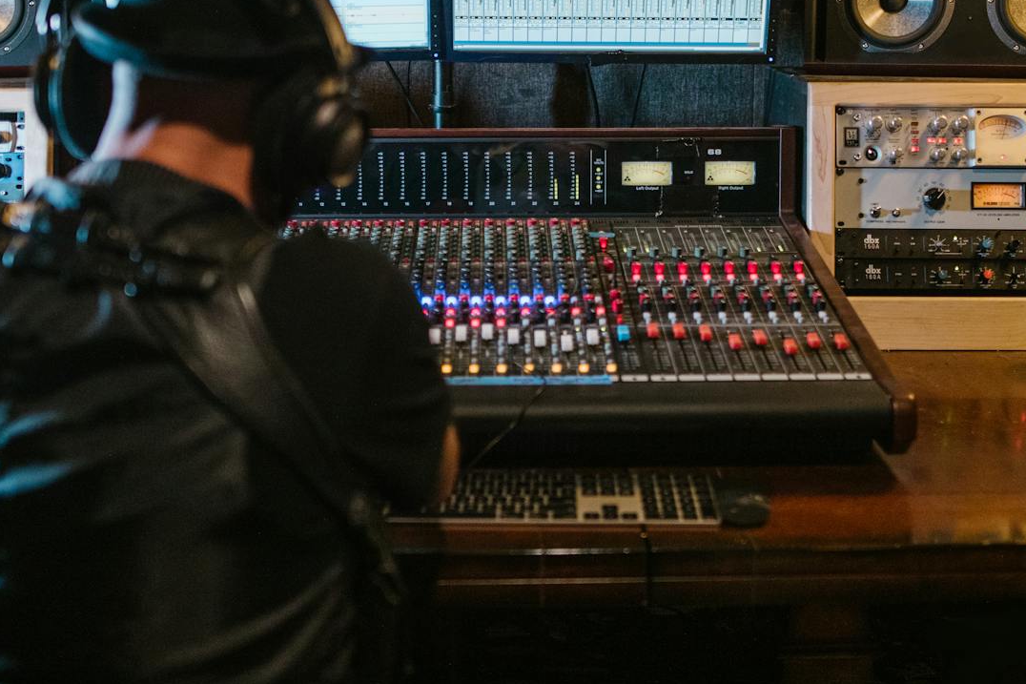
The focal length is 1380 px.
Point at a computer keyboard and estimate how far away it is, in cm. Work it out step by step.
Location: (582, 494)
Edges: (417, 516), (710, 494)
Span in pixels = √((710 − 417)² + (516 − 494)²) = 294 px
True span ≈ 32.6 cm
Distance = focal length × true span / span in pixels = 1380 × 32.6 / 294 = 153.0 cm
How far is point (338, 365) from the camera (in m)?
1.190
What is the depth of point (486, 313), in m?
1.785
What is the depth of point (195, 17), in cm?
120.7
